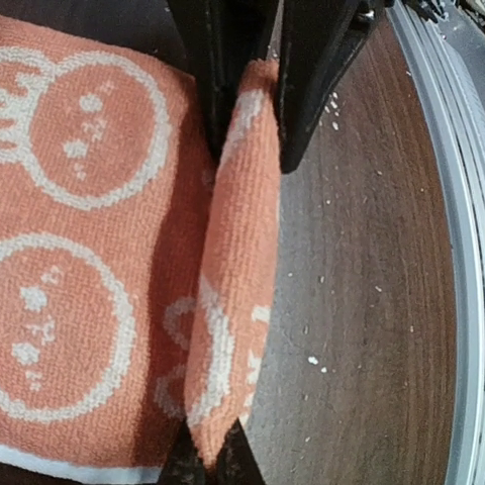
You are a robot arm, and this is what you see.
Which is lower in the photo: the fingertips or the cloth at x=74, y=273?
The fingertips.
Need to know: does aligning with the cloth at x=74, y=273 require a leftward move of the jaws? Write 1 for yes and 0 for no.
1
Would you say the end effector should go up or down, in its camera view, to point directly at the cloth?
Up.
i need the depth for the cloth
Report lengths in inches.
3.4 in.
